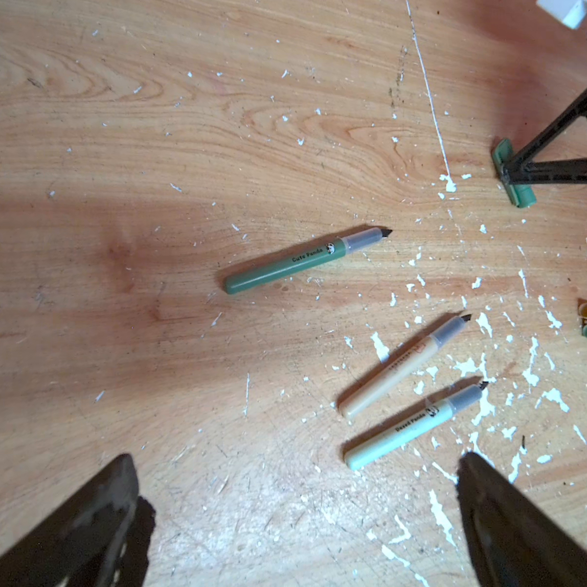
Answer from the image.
Q1. how far should the hand go to the side and up or down to be in front of the dark green pen near (351,243)
(in cm) Digits only. Count right and up as positive.
A1. [3.9, 1.2]

Q2. How big is the sideways gap from the hand to the pale mint pen near (442,410), and which way? (in cm) Digits only. Count right as positive.
A2. 10.0

Q3. From fingertips to the beige pen near (429,345), what's the distance? (in cm) Digits only.
A3. 16.0

Q4. how far till the fingertips are even with the pale mint pen near (442,410)
(in cm) Digits only.
A4. 9.9

Q5. 20cm forward along the gripper axis — would that still leave it short of the dark green pen near (351,243)? True or false?
A5. false

